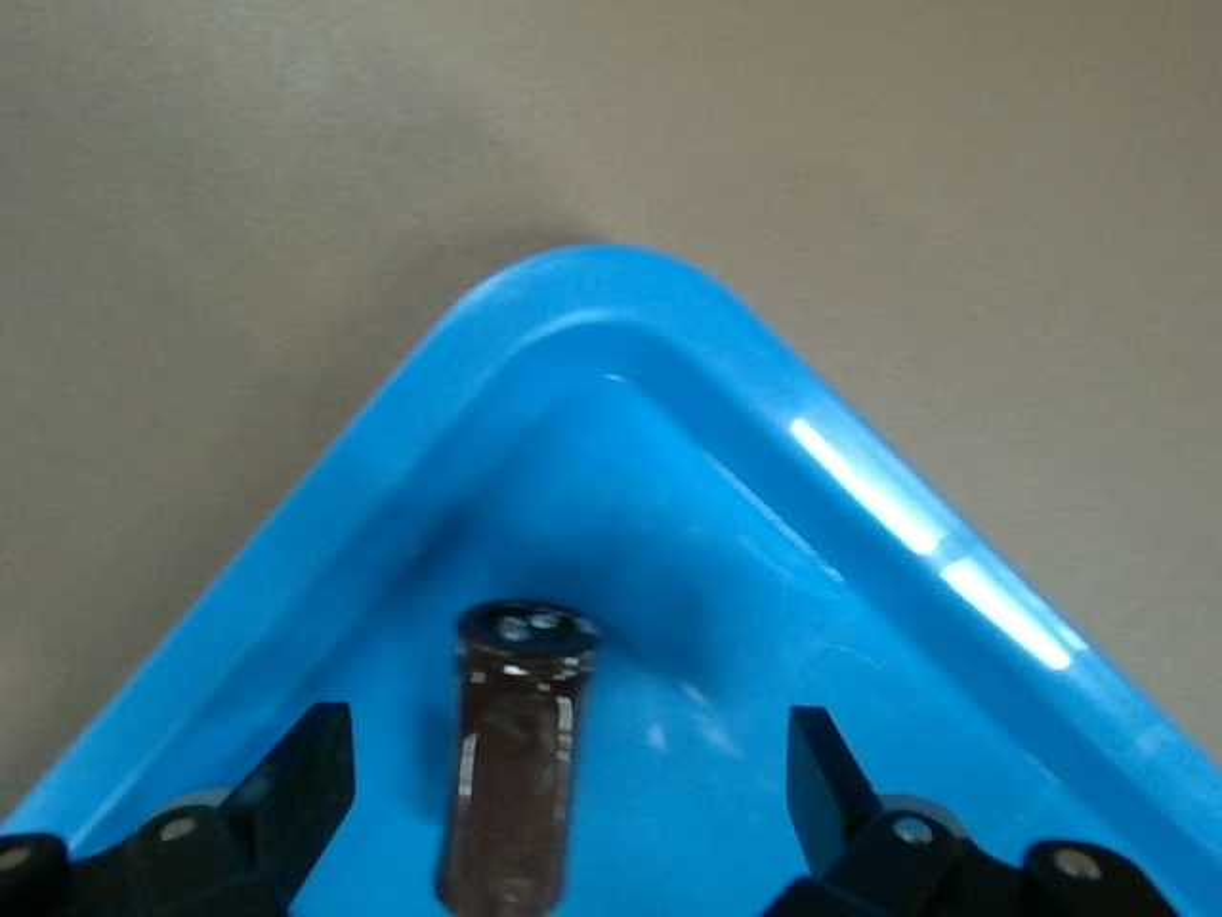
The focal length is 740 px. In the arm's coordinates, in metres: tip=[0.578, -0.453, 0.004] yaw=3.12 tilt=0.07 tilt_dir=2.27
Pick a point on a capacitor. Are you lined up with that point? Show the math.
Capacitor: pixel (512, 755)
Where the gripper would land: (570, 746)
Offset right in the image ≈ -0.011 m
Offset up in the image ≈ 0.009 m
Image right, in the arm's axes = (cos(yaw), sin(yaw)) = (cos(3.12), sin(3.12)) = (-1.000, 0.022)
Image up, in the arm's axes = (-sin(yaw), cos(yaw)) = (-0.022, -1.000)
Move = offset right · image right + offset up · image up = -0.011 · (-1.000, 0.022) + 0.009 · (-0.022, -1.000) = (0.011, -0.009) m
Target = tip + move = (0.578, -0.453) + (0.011, -0.009) = (0.589, -0.462) m
Distance to move = √(0.011² + (-0.009)²) = 0.014 m
Lined up (within 0.02 m)? 0.014 < 0.02, so yes
